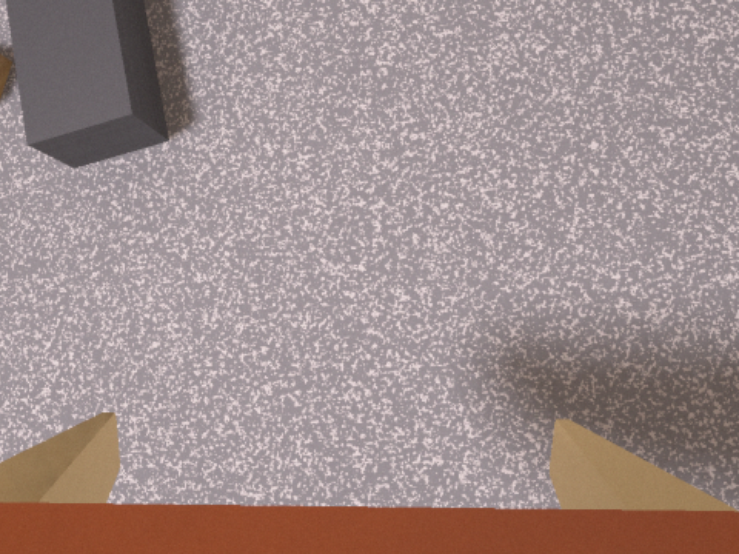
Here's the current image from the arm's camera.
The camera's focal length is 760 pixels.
distance from the block at [86, 77] to the spot at pixel [430, 16] is roughly 6.0 in
From the lens, the block at [86, 77] is about 12.8 in away.
The depth of the spot at pixel [210, 251] is 13.5 in.
The direct distance between the spot at pixel [441, 242] and the spot at pixel [208, 211] works out to 4.2 in.
